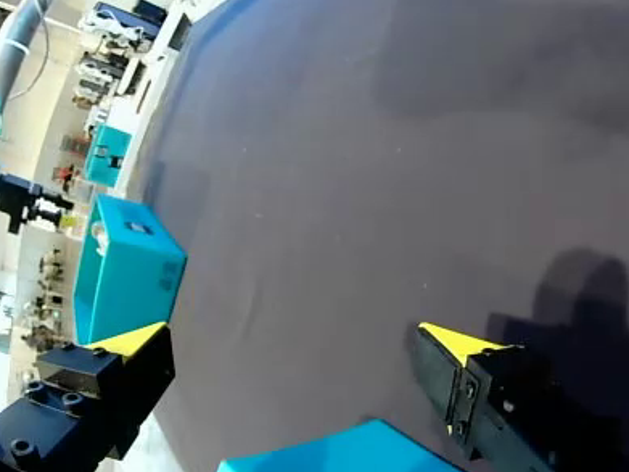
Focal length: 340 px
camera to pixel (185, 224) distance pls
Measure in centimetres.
57.6
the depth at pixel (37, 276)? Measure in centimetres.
605.5
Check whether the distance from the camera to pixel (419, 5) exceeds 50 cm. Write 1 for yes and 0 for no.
0
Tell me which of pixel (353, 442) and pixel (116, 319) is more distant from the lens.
pixel (116, 319)
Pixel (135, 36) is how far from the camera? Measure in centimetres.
320.1
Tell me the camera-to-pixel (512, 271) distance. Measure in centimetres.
20.1
